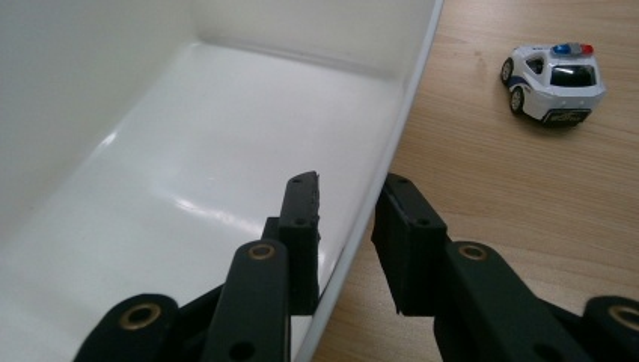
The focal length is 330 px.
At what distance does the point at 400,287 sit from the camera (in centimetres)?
8.0

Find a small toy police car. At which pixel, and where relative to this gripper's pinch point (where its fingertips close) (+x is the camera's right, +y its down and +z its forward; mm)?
(553, 82), offset (125, -62, 72)

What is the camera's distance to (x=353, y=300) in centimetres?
15.9

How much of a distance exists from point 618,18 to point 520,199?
19.0 cm

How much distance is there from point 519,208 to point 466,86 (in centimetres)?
9.4

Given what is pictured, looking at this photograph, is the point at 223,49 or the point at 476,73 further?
the point at 223,49

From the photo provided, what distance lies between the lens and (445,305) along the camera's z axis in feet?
0.238

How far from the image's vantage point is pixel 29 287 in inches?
6.79

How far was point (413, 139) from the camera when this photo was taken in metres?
0.206

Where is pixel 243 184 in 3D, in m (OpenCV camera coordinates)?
(-0.046, 0.003, 0.198)

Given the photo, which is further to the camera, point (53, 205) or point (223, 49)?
point (223, 49)

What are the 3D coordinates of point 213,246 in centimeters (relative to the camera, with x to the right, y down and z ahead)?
(-5.8, 3.6, 17.9)

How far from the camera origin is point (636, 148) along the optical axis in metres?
0.191

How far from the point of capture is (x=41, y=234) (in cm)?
18.9

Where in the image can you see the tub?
(151,181)

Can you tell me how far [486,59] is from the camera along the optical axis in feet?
0.779

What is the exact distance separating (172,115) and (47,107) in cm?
6.9

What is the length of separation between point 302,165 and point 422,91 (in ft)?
0.329

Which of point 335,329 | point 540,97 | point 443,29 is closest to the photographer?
point 335,329
